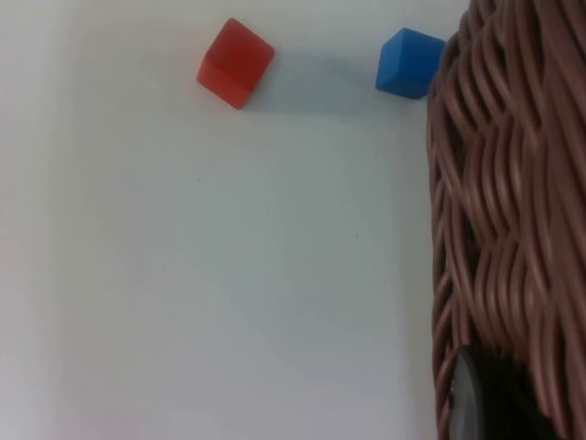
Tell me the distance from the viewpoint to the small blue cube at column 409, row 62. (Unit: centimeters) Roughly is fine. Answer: 33 cm
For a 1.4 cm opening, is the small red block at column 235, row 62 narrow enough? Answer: No
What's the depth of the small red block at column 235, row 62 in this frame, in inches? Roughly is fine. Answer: 11 in
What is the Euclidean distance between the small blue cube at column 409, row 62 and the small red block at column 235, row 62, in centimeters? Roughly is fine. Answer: 10 cm
